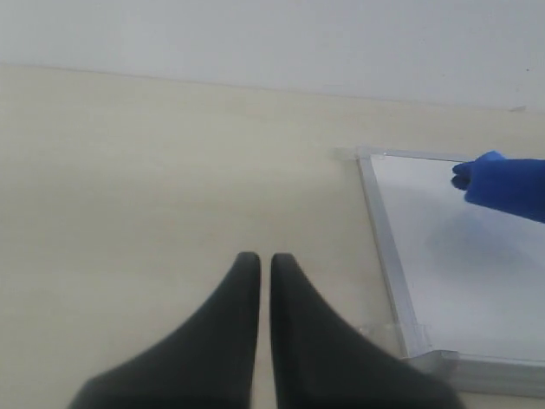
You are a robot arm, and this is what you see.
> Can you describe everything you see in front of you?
I see a pale wood-toned surface with a light-coloured wall behind it. On the right, partly out of view, is a flat white panel with a silvery-grey frame, and a blue, soft-looking item is over it. My two dark gripper fingers reach up from the bottom of the view.
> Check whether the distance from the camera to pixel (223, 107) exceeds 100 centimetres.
No
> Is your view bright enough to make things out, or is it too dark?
Bright enough
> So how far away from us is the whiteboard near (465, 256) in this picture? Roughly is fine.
Roughly 38 centimetres
